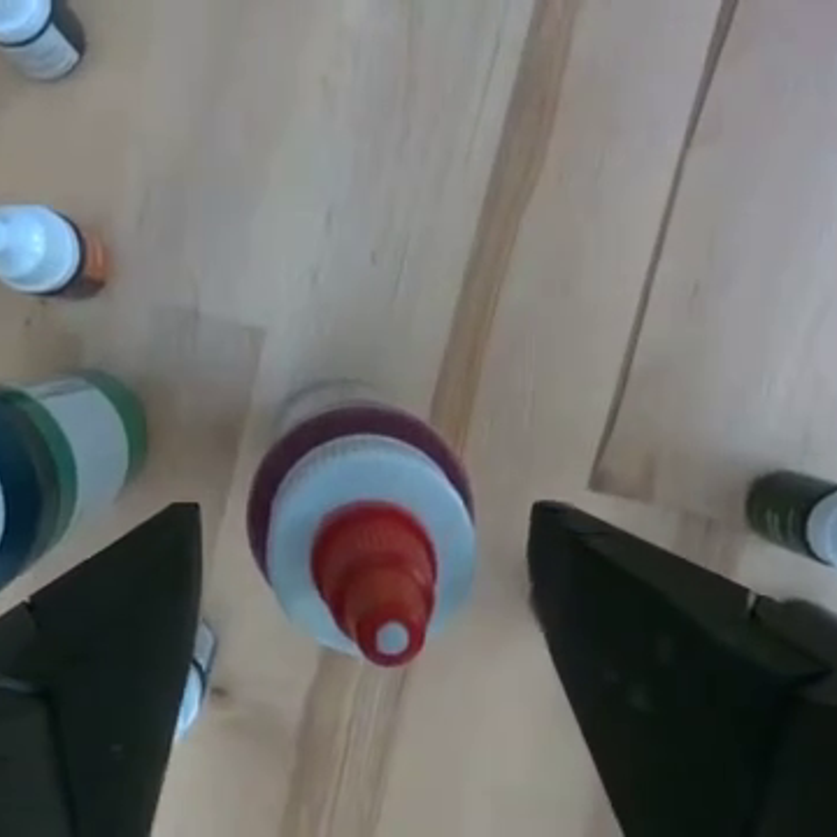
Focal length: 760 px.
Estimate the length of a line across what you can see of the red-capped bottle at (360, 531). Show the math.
True span ~ 3.4 cm
Opposite edges: (306, 631), (422, 421)
Span in pixels = sqrt((422 - 306)**2 + (631 - 421)**2) = 240 px
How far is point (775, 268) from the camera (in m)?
0.185
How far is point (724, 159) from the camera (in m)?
0.183
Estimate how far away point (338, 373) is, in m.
0.188
